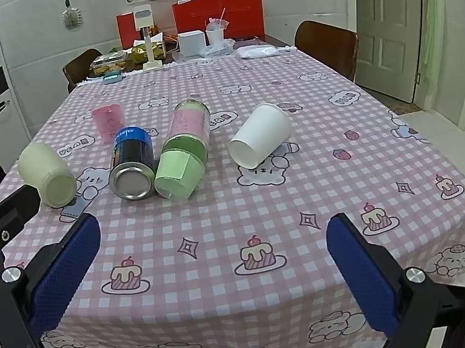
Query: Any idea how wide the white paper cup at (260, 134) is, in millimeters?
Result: Best guess: 60 millimeters.
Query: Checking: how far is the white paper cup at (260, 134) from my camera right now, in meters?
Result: Depth: 0.405 meters.
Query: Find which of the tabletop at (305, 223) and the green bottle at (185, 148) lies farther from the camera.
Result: The green bottle.
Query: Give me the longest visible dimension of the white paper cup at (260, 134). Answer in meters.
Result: Estimated 0.108 meters.
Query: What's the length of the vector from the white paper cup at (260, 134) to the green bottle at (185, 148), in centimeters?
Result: They're about 11.0 centimeters apart.
